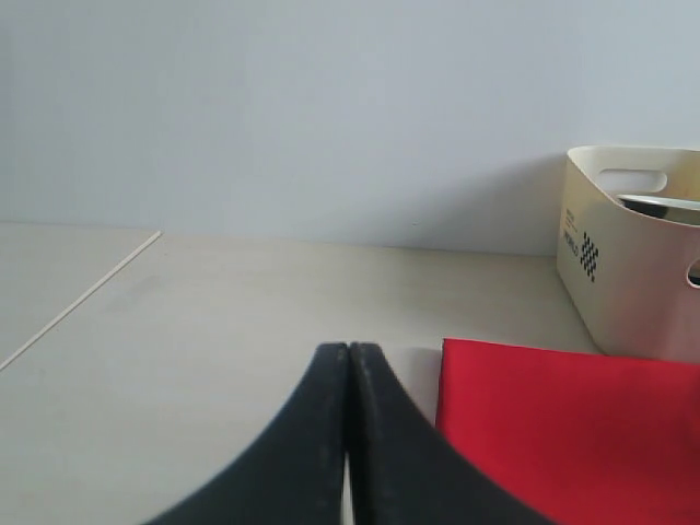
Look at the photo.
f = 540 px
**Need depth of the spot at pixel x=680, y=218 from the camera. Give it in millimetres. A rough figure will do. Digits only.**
415

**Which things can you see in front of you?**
I can see a cream plastic basket, a flat red item, a thin pale strip and my dark gripper.

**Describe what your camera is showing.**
My dark gripper points out over a pale surface with a flat red item and a cream basket on the right, a thin light strip on the left and a plain wall behind.

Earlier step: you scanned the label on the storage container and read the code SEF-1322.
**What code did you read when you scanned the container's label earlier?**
The code I read was SEF-1322.

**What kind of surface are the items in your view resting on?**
A pale, flat tabletop.

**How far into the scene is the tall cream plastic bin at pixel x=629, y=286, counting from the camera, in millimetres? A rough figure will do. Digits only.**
448

